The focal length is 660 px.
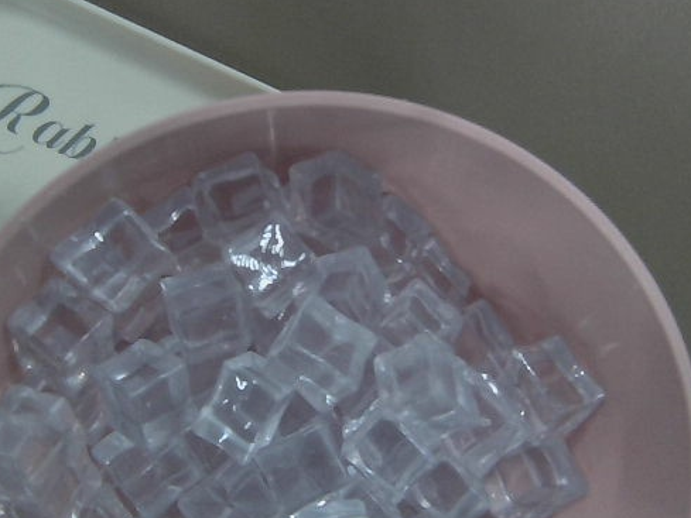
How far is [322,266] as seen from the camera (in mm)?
197

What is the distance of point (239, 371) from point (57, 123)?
120 millimetres

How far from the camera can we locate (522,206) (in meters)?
0.181

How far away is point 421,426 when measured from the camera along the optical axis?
0.197 meters

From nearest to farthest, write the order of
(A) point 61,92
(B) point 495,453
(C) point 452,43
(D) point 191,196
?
(D) point 191,196 → (B) point 495,453 → (A) point 61,92 → (C) point 452,43

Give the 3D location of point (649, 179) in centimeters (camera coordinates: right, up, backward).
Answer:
(12.3, 3.2, -27.4)

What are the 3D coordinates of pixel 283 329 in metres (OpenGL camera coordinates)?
(-0.018, -0.021, -0.193)

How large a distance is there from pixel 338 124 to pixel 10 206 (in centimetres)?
14.2

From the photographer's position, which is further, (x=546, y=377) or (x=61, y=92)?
(x=61, y=92)

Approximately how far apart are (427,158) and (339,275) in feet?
0.145

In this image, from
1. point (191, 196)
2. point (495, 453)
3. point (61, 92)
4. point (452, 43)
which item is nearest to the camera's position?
point (191, 196)

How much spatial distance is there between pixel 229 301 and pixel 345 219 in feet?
0.140

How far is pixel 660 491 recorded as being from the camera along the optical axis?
0.610 feet

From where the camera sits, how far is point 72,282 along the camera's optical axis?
17.7cm

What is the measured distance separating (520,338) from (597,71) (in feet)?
0.380

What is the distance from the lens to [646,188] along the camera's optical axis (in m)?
0.274

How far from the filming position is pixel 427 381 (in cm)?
19.4

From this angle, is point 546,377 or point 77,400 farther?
point 546,377

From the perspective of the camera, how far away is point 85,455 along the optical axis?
189mm

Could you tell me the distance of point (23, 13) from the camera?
0.230 metres

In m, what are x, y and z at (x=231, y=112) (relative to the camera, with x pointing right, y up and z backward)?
(-0.026, 0.034, -0.148)

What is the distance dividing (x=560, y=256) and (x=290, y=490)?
10.4 centimetres

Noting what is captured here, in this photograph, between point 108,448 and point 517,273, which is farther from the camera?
point 517,273
